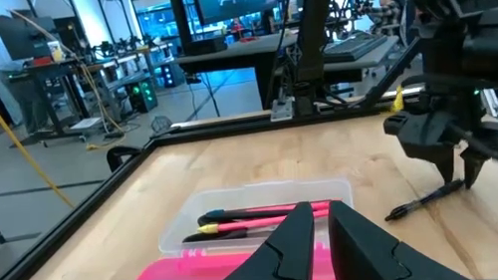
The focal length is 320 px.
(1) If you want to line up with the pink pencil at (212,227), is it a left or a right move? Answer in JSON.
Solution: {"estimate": "left"}
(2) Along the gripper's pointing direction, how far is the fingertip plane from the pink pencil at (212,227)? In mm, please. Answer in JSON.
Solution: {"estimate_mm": 236}
